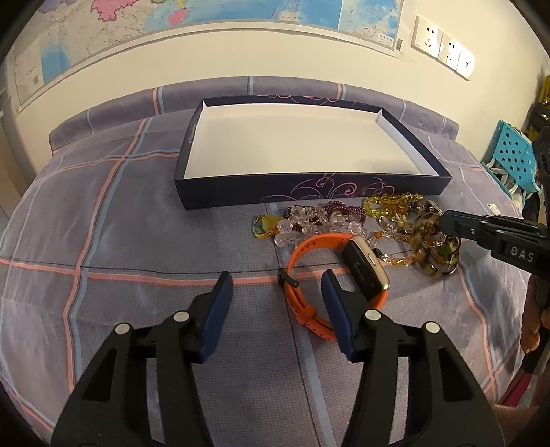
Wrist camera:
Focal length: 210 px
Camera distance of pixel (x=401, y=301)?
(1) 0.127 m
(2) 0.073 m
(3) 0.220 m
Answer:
1
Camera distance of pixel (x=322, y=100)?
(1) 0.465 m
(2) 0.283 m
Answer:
2
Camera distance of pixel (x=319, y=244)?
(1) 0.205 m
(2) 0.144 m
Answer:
2
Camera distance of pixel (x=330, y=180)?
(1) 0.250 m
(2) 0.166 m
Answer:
2
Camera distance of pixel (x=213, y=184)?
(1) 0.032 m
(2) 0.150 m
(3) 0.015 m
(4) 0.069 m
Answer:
2
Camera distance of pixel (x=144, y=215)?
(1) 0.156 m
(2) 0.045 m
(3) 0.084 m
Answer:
1
